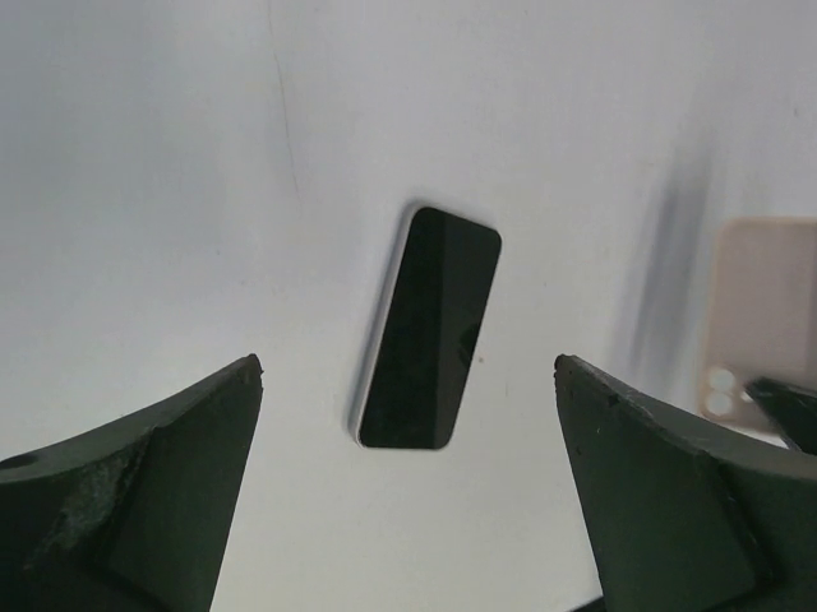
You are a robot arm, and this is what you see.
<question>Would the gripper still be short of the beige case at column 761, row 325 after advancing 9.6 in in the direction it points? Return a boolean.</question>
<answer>false</answer>
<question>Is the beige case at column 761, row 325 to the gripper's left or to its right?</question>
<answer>right</answer>
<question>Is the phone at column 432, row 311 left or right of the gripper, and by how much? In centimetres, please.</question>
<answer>right: 1.4 cm</answer>
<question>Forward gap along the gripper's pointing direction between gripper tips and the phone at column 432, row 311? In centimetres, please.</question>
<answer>~11.0 cm</answer>
